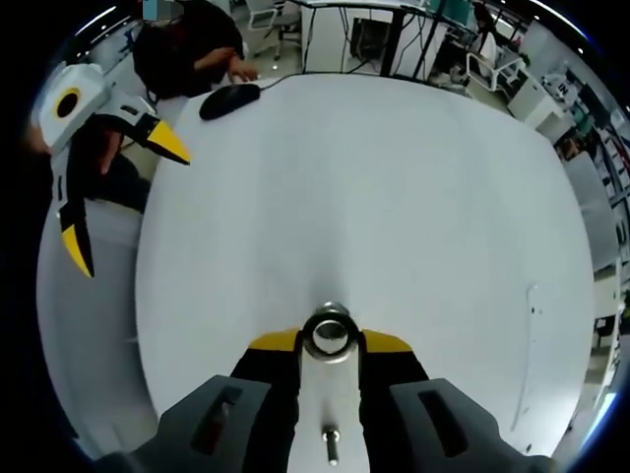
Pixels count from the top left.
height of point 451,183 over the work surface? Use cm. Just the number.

0.0

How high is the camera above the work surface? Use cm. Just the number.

20.7

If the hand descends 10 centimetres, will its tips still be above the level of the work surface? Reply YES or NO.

NO.

